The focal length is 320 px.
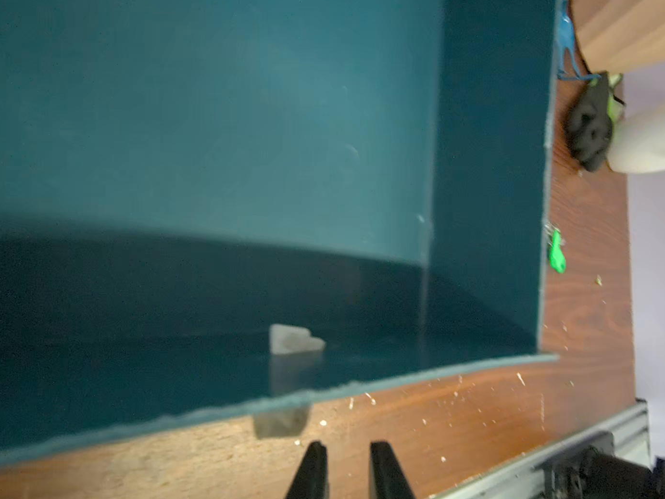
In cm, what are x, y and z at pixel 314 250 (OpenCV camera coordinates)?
(-0.8, 0.1, 14.2)

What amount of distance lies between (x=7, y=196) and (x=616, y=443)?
0.719 meters

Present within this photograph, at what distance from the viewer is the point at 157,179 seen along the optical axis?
115mm

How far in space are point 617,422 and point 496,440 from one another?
1.139 feet

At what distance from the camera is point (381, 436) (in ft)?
0.753

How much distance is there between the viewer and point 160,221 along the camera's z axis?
0.116m

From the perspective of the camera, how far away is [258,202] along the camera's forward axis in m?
0.129

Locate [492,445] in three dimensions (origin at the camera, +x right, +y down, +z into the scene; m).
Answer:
(0.157, 0.179, 0.304)

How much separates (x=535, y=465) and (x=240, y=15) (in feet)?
1.511

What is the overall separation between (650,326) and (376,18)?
0.740m

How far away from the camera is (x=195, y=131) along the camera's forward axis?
0.120 meters

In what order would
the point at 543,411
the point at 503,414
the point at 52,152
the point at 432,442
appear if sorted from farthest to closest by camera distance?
the point at 543,411 > the point at 503,414 > the point at 432,442 > the point at 52,152

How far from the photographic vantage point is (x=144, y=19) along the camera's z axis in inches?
4.54

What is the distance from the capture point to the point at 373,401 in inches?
8.98

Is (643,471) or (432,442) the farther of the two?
(643,471)

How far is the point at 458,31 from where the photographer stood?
6.09 inches

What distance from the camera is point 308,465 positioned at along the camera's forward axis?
7.9 centimetres

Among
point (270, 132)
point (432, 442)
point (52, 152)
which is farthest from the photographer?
point (432, 442)

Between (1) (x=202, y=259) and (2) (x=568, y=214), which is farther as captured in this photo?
(2) (x=568, y=214)

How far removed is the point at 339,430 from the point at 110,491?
12.4 centimetres

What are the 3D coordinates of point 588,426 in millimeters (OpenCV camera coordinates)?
(360, 231, 428)

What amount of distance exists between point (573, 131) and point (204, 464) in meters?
0.551
